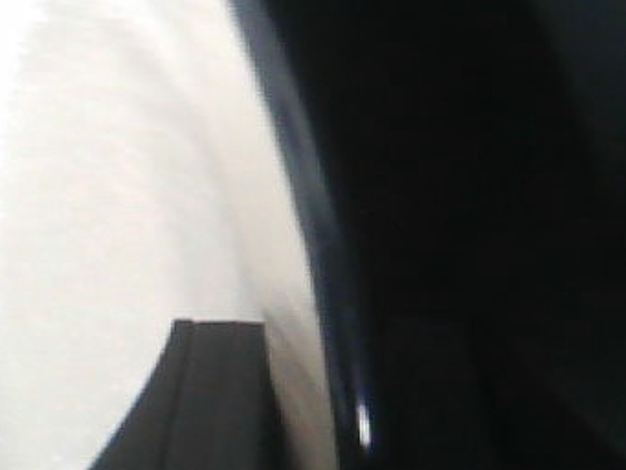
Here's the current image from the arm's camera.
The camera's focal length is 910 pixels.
### Determine whether the spot at pixel <254, 4> or the spot at pixel <208, 101> is closer to the camera.
Between the spot at pixel <254, 4> and the spot at pixel <208, 101>, the one that comes first in depth is the spot at pixel <254, 4>.

### Would you say the spot at pixel <70, 164> sits under 0.32 meters away from the camera? Answer yes or no.
yes

### Calculate the distance from the spot at pixel <351, 309> to the spot at pixel <208, 101>. Give it in metres.
The distance separating the spot at pixel <351, 309> and the spot at pixel <208, 101> is roughly 0.05 meters.

### How far does the spot at pixel <70, 164> sit from the spot at pixel <254, 4> (metres)?
From the spot at pixel <254, 4> to the spot at pixel <70, 164> it is 0.10 meters.

### Say which is nearer to the lens: the spot at pixel <351, 309> or the spot at pixel <318, 32>.
Between the spot at pixel <318, 32> and the spot at pixel <351, 309>, the nearer to the camera turns out to be the spot at pixel <351, 309>.

